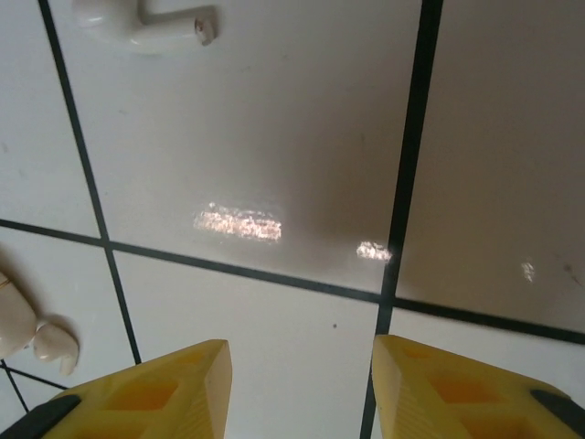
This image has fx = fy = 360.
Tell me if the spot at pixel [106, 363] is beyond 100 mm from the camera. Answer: Yes.
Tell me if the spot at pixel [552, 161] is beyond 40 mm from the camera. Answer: Yes.
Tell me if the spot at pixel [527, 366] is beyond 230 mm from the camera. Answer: No.
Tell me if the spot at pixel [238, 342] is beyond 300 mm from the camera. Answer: No.
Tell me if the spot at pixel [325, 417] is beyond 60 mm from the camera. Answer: Yes.
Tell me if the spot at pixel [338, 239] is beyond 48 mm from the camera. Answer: Yes.
